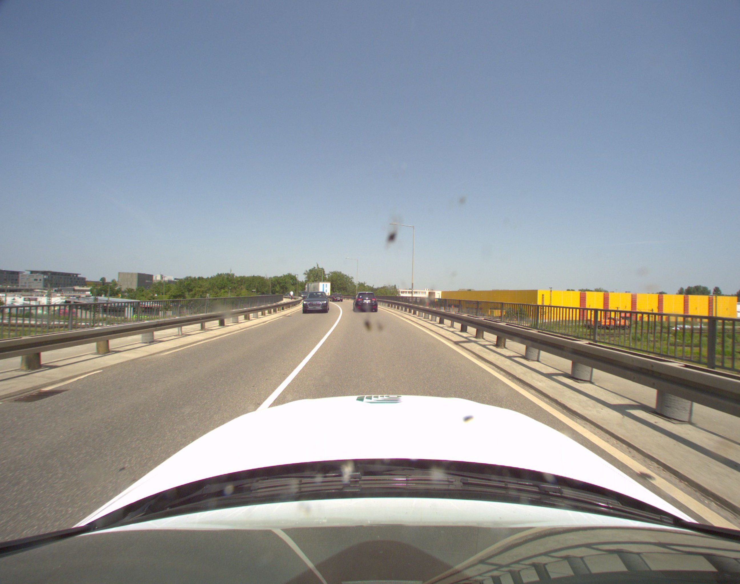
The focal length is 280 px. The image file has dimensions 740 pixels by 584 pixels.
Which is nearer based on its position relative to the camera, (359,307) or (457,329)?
(457,329)

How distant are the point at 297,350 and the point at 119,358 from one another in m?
3.91

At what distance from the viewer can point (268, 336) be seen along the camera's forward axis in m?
9.84

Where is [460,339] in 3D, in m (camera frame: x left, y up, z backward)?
(-2.57, -1.46, -8.40)

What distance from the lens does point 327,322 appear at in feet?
47.8

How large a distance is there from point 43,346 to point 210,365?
2791 mm

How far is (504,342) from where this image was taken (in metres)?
7.08

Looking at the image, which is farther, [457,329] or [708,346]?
[457,329]

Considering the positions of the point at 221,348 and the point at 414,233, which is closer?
the point at 221,348

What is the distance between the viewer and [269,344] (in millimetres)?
8498

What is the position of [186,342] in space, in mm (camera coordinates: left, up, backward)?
(5806, -1570, -8513)

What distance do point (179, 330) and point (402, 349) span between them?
24.8 ft

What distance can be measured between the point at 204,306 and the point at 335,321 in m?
7.40

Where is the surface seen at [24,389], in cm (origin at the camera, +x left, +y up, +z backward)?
(562, -156, -444)

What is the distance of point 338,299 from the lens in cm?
4436

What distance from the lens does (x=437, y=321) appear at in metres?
13.5

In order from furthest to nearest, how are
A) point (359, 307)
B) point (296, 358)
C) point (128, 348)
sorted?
point (359, 307) → point (128, 348) → point (296, 358)

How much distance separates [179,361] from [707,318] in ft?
35.4

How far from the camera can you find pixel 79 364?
225 inches

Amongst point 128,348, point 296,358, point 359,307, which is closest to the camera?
point 296,358

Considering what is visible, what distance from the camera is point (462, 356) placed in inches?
253

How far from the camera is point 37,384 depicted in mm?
4661

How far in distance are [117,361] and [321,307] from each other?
15.2 m
